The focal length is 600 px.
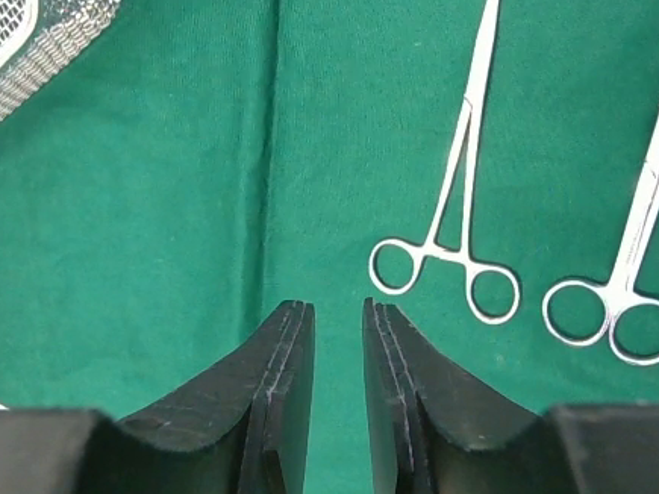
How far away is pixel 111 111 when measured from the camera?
0.319 metres

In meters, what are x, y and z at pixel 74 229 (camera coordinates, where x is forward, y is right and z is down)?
(0.369, -0.157, -0.011)

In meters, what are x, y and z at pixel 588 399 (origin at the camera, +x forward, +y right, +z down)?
(0.261, 0.114, 0.067)

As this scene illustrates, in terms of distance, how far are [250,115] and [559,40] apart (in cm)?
14.0

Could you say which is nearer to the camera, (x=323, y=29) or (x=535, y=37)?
(x=535, y=37)

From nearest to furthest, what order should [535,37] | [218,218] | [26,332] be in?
1. [535,37]
2. [218,218]
3. [26,332]

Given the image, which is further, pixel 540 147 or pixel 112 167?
pixel 112 167

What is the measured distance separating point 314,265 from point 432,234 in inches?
2.59

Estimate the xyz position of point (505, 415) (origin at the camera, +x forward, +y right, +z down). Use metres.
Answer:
(0.075, 0.022, 0.021)

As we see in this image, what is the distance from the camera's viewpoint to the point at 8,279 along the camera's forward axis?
0.419m

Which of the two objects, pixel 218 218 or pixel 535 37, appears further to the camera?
pixel 218 218

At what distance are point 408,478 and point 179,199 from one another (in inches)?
10.59

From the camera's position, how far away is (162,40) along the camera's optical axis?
0.946ft

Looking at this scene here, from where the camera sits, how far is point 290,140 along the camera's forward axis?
0.279 m

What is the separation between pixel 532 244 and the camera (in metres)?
0.248

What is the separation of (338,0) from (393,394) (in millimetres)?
199

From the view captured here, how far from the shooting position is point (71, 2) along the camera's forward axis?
0.243 metres

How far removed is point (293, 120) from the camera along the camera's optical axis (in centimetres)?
27.5

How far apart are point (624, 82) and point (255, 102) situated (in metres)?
0.157

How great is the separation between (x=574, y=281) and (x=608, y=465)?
23.1 centimetres

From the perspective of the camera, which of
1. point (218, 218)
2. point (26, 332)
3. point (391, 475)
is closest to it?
point (391, 475)

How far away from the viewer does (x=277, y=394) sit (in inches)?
3.58

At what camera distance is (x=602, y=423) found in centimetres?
3.2
